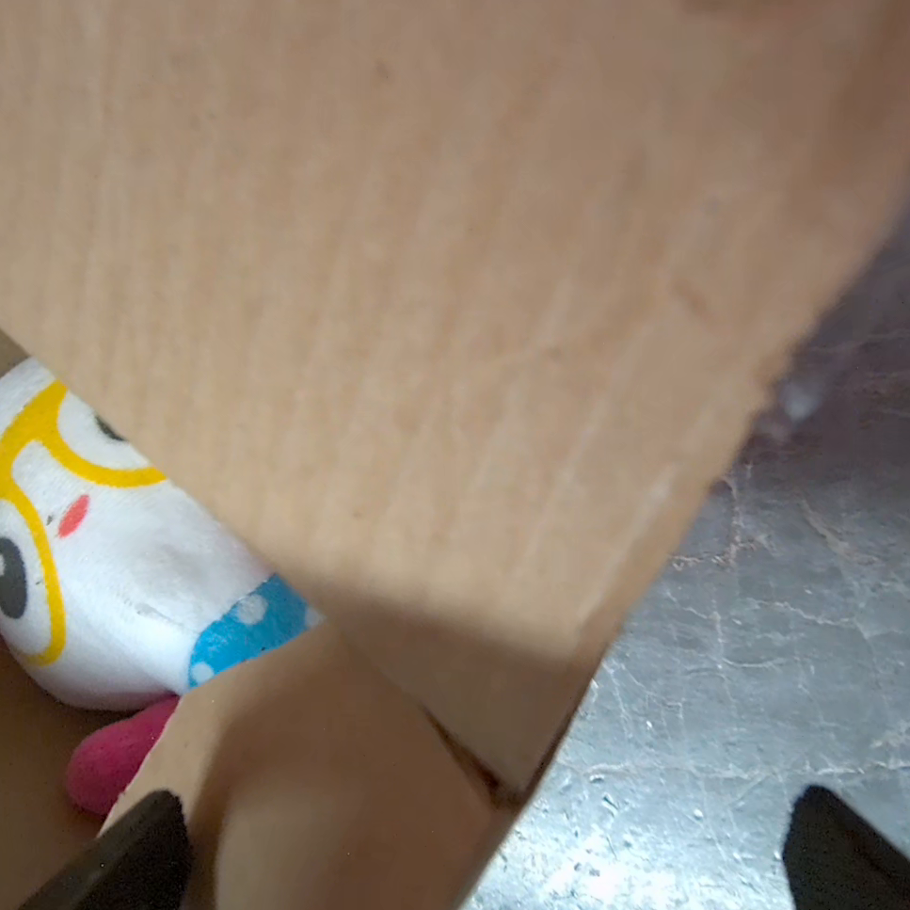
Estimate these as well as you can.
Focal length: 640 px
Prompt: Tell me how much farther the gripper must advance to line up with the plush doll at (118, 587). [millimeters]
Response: 79 millimeters

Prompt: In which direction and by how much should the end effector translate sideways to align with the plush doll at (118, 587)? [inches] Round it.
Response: left 4 inches

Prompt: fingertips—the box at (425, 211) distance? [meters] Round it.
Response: 0.08 meters

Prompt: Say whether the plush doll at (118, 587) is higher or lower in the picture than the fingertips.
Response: higher

